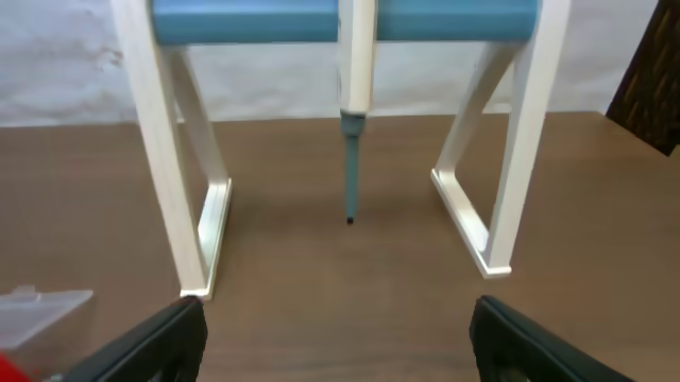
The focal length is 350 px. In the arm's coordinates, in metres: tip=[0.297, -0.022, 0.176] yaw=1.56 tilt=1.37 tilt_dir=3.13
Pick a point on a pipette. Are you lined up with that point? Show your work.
Pipette: pixel (356, 73)
Where the gripper would land if it went straight down: below the image
Gap right in the image ~ 0.008 m
Gap up in the image ~ 0.170 m
Image right, in the arm's axes = (cos(yaw), sin(yaw)) = (cos(1.56), sin(1.56)) = (0.011, 1.000)
Image up, in the arm's axes = (-sin(yaw), cos(yaw)) = (-1.000, 0.011)
Move = gap right * image right + gap up * image up = 0.008 * (0.011, 1.000) + 0.170 * (-1.000, 0.011) = (-0.170, 0.010) m
Goal = tip + move = (0.297, -0.022) + (-0.170, 0.010) = (0.127, -0.012) m
Length of the move = sqrt((-0.170)**2 + 0.010**2) = 0.170 m
Lined up (within 0.02 m)? 0.170 >= 0.02, so no
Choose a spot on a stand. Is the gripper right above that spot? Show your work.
Stand: pixel (244, 21)
Where the gripper would land if it went straight down: below the image
Gap right in the image ~ -0.069 m
Gap up in the image ~ 0.204 m
Image right, in the arm's axes = (cos(yaw), sin(yaw)) = (cos(1.56), sin(1.56)) = (0.011, 1.000)
Image up, in the arm's axes = (-sin(yaw), cos(yaw)) = (-1.000, 0.011)
Move = gap right * image right + gap up * image up = -0.069 * (0.011, 1.000) + 0.204 * (-1.000, 0.011) = (-0.205, -0.067) m
Goal = tip + move = (0.297, -0.022) + (-0.205, -0.067) = (0.092, -0.089) m
Length of the move = sqrt((-0.205)**2 + (-0.067)**2) = 0.216 m
Lined up (within 0.02 m)? 0.216 >= 0.02, so no
